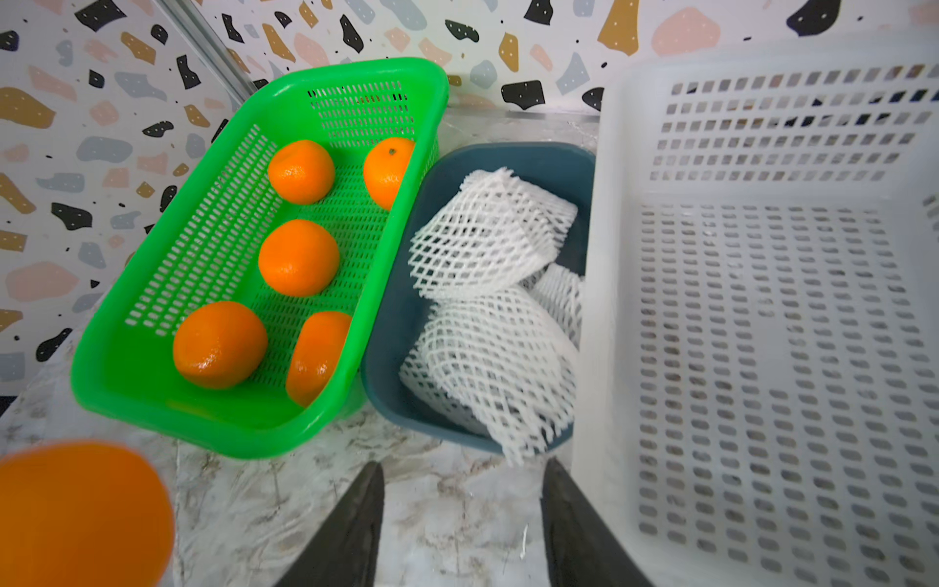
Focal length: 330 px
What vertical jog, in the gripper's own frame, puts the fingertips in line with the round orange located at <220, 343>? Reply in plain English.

In the end effector's frame, the vertical correction needed to align with the round orange located at <220, 343> is 8.1 cm down.

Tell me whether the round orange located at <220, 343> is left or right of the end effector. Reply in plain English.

The answer is left.

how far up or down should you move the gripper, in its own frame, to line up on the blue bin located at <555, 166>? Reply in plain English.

The up/down offset of the blue bin located at <555, 166> from the tool axis, in the tool frame, is 4.9 cm up.

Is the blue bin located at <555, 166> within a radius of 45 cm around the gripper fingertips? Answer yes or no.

Yes

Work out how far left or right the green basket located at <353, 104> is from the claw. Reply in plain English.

I'd say 13.5 cm to the left.

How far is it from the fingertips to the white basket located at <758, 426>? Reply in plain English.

Distance is 23.5 cm.

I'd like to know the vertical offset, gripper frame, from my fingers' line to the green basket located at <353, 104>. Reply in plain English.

9.9 cm up in the wrist view.

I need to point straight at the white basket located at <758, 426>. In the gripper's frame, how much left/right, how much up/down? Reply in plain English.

Shift 19.6 cm to the right and 8.5 cm down.

